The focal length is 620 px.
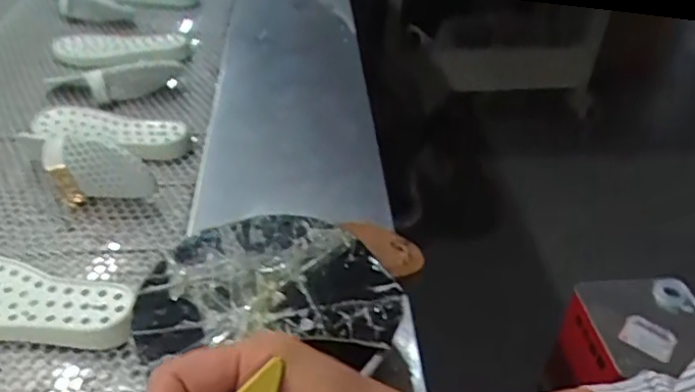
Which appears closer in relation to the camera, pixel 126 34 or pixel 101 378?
pixel 101 378

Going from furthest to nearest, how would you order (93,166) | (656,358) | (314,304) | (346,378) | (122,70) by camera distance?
(656,358) → (122,70) → (93,166) → (314,304) → (346,378)

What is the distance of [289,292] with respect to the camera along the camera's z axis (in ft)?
1.847

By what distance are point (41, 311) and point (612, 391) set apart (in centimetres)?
54.3

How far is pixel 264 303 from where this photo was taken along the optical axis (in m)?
0.553

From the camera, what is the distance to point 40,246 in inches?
29.22

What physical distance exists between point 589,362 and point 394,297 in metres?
0.912

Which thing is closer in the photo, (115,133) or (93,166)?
(93,166)

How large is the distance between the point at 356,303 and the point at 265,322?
3.22 inches

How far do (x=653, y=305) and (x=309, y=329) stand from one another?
920mm

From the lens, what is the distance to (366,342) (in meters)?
0.521

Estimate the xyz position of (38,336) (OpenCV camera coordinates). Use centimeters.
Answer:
(-31.1, 14.1, 62.0)

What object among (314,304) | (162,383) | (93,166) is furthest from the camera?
(93,166)

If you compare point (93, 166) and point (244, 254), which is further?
point (93, 166)

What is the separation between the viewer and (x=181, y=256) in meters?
0.608

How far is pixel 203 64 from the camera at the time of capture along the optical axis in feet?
3.701

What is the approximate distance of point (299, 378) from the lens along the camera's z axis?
24.5 cm

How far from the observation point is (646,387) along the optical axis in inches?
14.27

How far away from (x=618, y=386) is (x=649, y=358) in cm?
84.5

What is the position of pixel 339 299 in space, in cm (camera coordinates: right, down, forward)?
(-0.7, 9.3, 55.5)

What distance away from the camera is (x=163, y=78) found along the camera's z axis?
1.002m

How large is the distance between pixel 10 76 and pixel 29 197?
37.8 cm

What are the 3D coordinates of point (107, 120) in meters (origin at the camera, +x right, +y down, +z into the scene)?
(-0.365, -0.114, 0.937)
